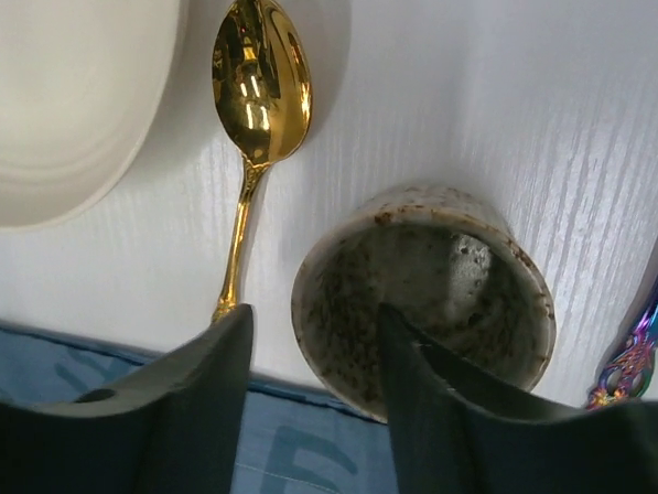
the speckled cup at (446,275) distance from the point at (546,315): 40 millimetres
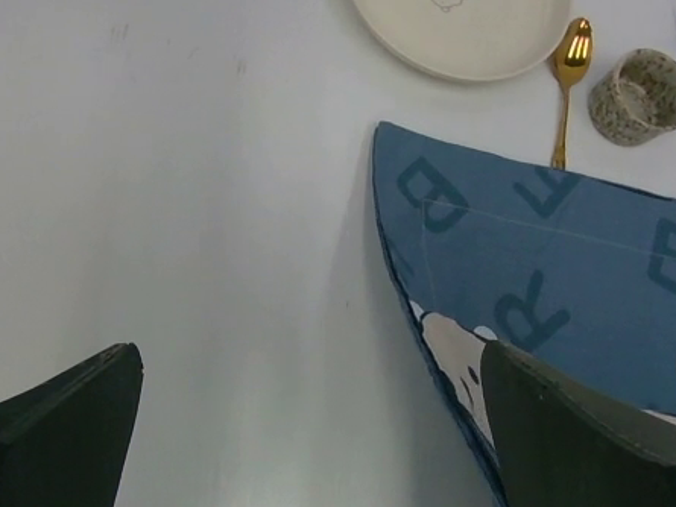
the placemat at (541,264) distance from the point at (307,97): 222 millimetres
